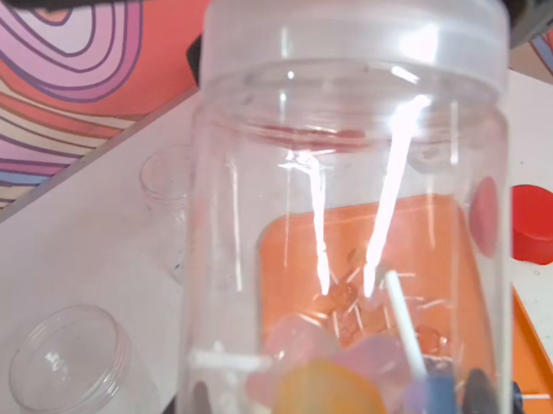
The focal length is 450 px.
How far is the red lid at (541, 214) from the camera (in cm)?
40.3
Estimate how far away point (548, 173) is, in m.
0.497
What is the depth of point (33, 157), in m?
0.506
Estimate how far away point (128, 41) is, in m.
0.547
